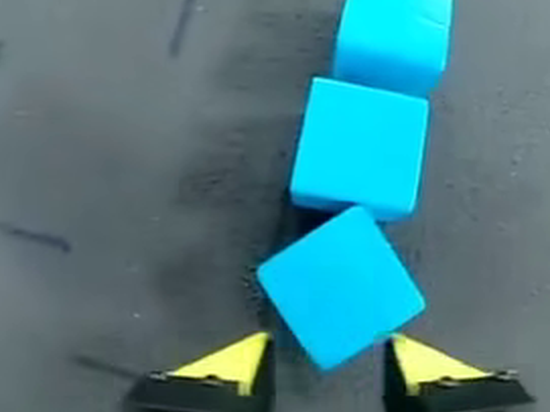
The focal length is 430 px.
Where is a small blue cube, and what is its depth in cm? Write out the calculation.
Position in the image: (360, 153)
Endpoints: (298, 140), (422, 164)
Size in the image = √((422 - 298)² + (164 - 140)²) = 126 px
Actual size ≈ 3.1 cm
Depth = focal length × actual size / size in the image = 430 × 3.1 / 126 = 10.6 cm
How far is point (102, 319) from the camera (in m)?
0.119
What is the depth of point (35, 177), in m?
0.125
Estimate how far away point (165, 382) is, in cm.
7.4
